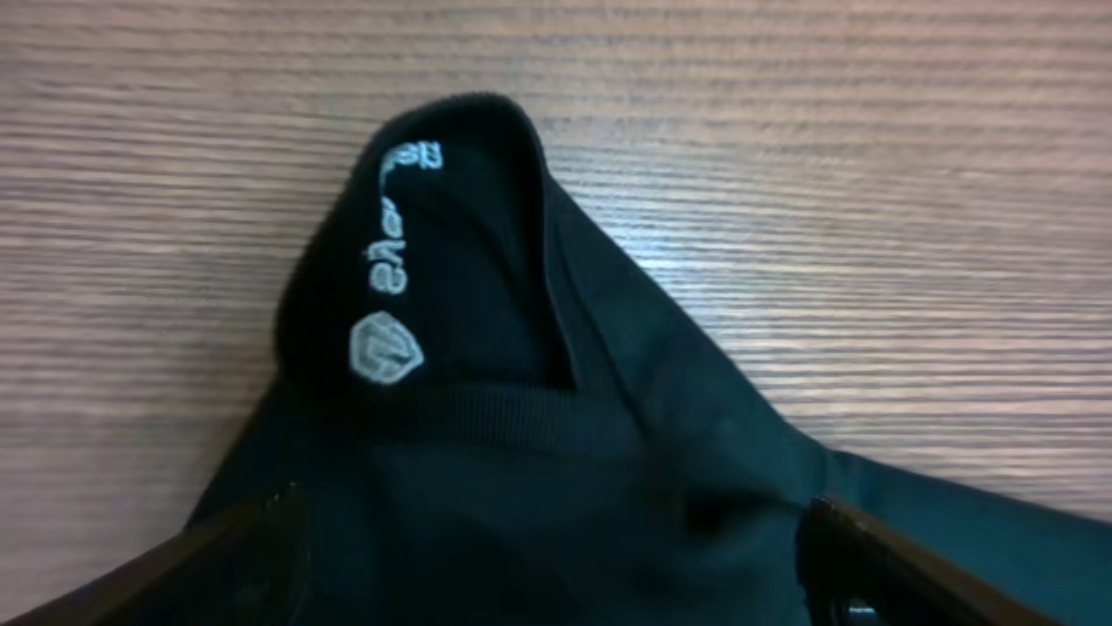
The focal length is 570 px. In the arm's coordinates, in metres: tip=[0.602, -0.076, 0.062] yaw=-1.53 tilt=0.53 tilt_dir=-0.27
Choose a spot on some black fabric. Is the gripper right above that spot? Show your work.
Black fabric: pixel (569, 480)
Spot straight below the gripper: (516, 450)
Offset right in the picture ≈ 0.015 m
Offset up in the picture ≈ -0.010 m
Picture right, in the arm's axes = (cos(yaw), sin(yaw)) = (cos(-1.53), sin(-1.53)) = (0.041, -0.999)
Picture up, in the arm's axes = (-sin(yaw), cos(yaw)) = (0.999, 0.041)
Move = offset right · picture right + offset up · picture up = 0.015 · (0.041, -0.999) + (-0.010) · (0.999, 0.041) = (-0.009, -0.015) m
New position = tip + move = (0.602, -0.076) + (-0.009, -0.015) = (0.593, -0.091) m
Length of the move = √((-0.009)² + (-0.015)²) = 0.017 m
Lined up (within 0.02 m)? 0.017 < 0.02, so yes
